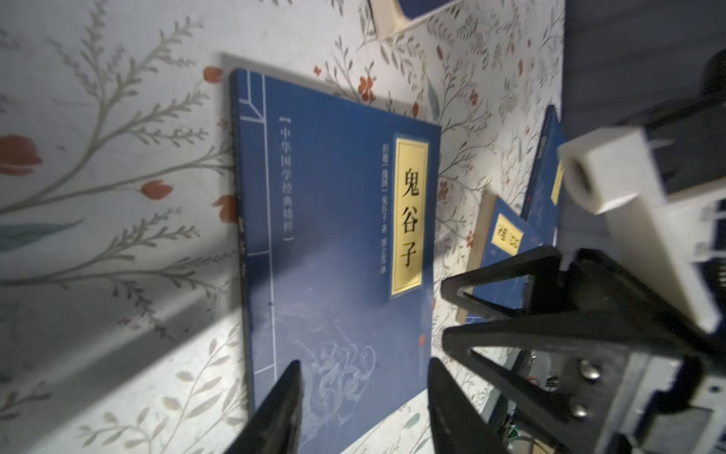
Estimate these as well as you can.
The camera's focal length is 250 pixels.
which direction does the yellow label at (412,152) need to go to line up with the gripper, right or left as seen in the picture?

left

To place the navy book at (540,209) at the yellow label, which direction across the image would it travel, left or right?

left

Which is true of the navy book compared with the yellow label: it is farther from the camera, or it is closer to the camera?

farther

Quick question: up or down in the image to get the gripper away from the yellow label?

down

